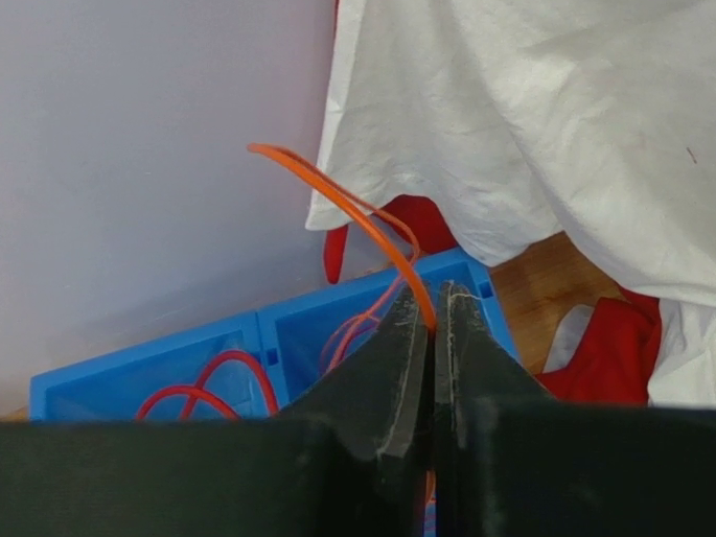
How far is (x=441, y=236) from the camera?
0.471 m

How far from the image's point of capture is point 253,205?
47.0cm

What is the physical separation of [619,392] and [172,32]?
1.121 feet

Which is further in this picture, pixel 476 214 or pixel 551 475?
pixel 476 214

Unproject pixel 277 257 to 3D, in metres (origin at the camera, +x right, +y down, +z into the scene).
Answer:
(-0.059, -0.009, 0.526)

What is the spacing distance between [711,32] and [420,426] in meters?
0.209

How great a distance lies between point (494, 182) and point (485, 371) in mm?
276

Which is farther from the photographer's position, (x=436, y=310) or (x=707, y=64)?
(x=707, y=64)

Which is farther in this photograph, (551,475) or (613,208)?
(613,208)

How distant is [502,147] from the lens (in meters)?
0.335

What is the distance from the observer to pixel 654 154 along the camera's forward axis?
29.6 centimetres

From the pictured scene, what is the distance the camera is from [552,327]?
0.525 m

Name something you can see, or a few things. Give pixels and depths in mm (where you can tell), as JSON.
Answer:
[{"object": "blue bin", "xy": [163, 376], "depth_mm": 476}, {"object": "thin orange wire", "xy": [351, 209]}]

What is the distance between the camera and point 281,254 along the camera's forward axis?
525 mm

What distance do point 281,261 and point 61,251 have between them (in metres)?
0.154

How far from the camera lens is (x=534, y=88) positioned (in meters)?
0.280

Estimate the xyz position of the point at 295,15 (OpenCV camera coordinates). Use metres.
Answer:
(-0.033, -0.135, 0.356)

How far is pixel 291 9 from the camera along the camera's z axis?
35.3 centimetres
